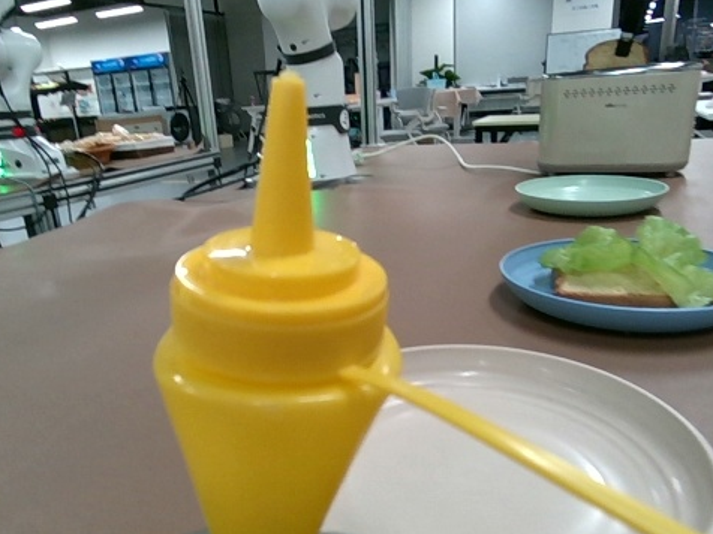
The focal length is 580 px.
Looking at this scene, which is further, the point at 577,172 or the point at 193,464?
the point at 577,172

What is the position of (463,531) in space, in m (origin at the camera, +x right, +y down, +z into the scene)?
(0.045, 0.111, 0.238)

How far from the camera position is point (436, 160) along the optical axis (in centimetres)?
138.2

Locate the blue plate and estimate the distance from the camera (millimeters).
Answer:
(637, 320), 411 millimeters

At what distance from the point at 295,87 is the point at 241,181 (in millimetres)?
1132

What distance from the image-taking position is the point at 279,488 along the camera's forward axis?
3.69 inches

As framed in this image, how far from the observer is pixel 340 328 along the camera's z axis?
89 mm

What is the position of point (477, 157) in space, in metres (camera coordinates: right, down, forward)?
(0.280, -0.254, 1.392)

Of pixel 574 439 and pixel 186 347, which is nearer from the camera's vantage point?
pixel 186 347

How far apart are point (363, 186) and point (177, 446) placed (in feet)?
2.742

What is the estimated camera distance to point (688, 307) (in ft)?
1.387

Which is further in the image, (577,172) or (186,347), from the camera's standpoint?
(577,172)

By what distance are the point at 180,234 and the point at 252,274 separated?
751mm

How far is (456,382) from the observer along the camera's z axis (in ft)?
1.143

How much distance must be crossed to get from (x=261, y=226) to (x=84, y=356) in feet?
1.304

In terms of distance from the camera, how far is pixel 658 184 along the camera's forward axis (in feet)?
2.769

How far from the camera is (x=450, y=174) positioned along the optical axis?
1.176m

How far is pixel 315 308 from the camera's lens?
0.088 m
